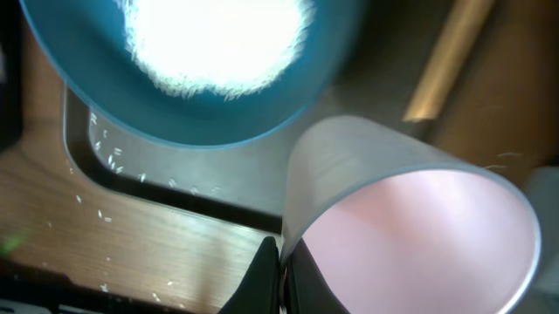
> What's the extra depth of the surface at (69,229) beyond the surface at (252,262)? A rough figure will do.
217 millimeters
> Please report the distance between the lens and the surface at (196,296). A rough figure will do.
319 millimeters
> In three-dimensional space, how far apart are the surface at (419,96) and the surface at (440,103)? A rough figure will do.
21 millimeters
